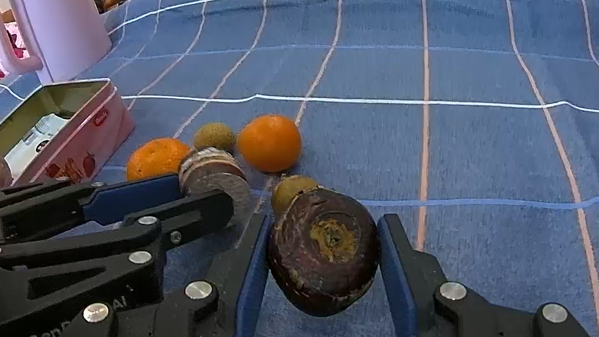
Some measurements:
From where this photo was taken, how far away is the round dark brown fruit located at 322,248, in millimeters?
101 mm
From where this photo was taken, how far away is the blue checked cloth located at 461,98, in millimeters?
238 mm
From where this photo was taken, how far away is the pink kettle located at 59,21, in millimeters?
371 mm
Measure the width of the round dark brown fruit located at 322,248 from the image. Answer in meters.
0.034 m
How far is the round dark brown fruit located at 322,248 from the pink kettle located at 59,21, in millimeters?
493 mm
